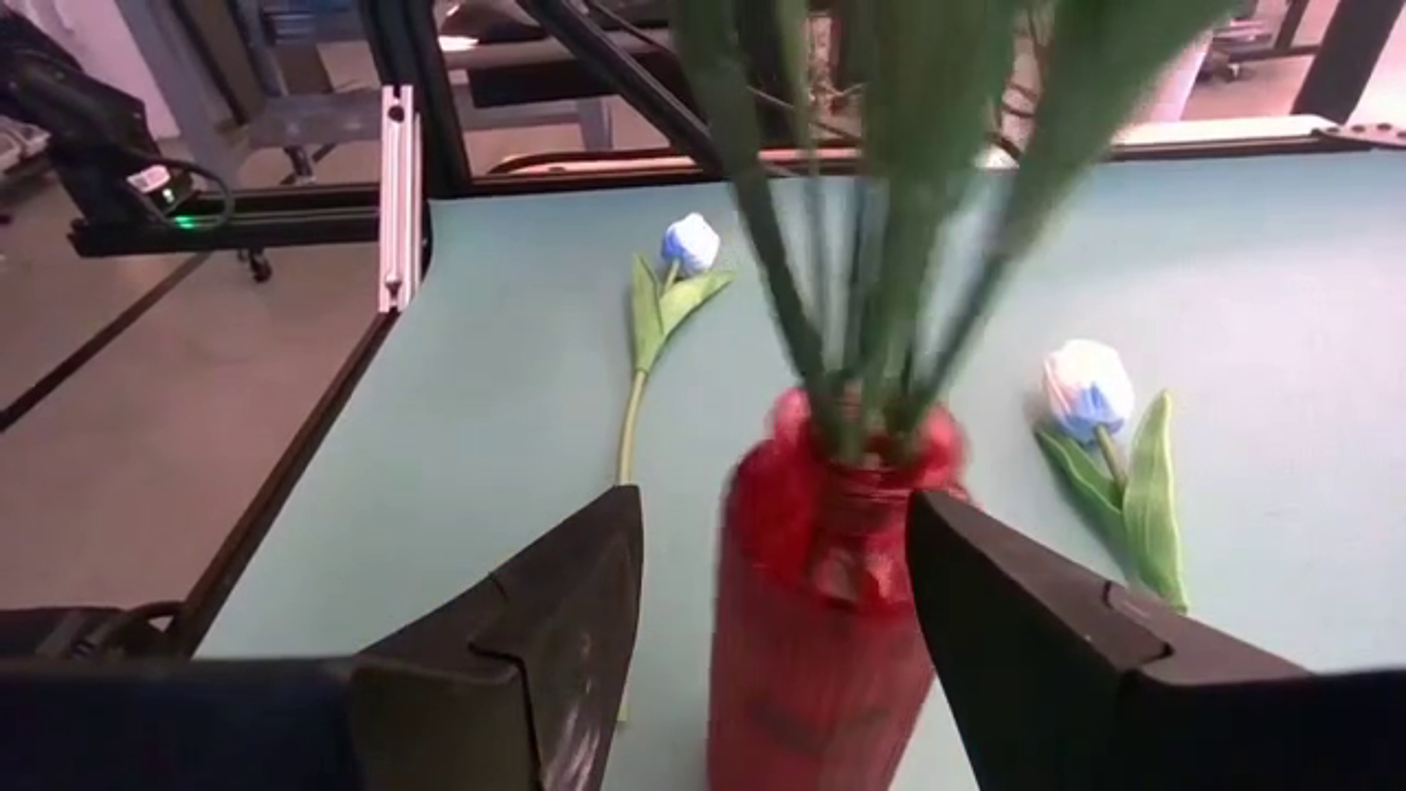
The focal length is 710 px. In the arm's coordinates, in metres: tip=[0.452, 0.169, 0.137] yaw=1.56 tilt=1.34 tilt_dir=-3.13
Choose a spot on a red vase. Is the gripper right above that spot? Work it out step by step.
Red vase: at (818, 627)
Where the gripper would land: (784, 634)
Offset right in the image ≈ 0.006 m
Offset up in the image ≈ 0.000 m
Image right, in the arm's axes = (cos(yaw), sin(yaw)) = (cos(1.56), sin(1.56)) = (0.011, 1.000)
Image up, in the arm's axes = (-sin(yaw), cos(yaw)) = (-1.000, 0.011)
Move = offset right × image right + offset up × image up = 0.006 × (0.011, 1.000) + 0.000 × (-1.000, 0.011) = (0.000, 0.006) m
Target = tip + move = (0.452, 0.169) + (0.000, 0.006) = (0.452, 0.175) m
Length of the move = √(0.000² + 0.006²) = 0.006 m
Lined up (within 0.02 m)? 0.006 < 0.02, so yes
